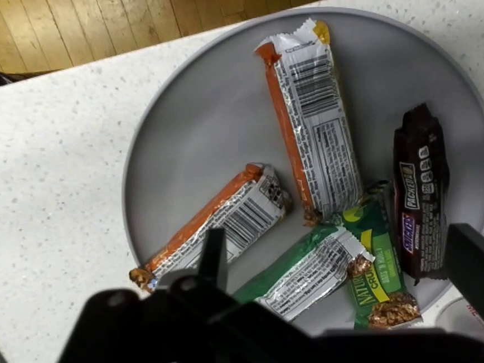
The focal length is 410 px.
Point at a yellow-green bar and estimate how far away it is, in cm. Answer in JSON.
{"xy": [389, 267], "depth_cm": 29.3}
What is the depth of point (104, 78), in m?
0.258
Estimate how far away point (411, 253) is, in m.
0.295
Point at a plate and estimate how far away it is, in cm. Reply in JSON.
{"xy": [212, 133], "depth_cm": 27.3}
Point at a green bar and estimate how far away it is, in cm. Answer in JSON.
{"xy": [301, 273], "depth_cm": 28.2}
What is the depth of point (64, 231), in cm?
29.7
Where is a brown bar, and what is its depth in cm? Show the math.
Pixel: (420, 195)
Opposite edges: (418, 105), (425, 277)
Apparent size = sqrt((425 - 418)^2 + (277 - 105)^2) = 172 px
True size ≈ 12.4 cm
Distance from the camera = focal length * true size / apparent size = 410 * 12.4 / 172 = 29.6 cm
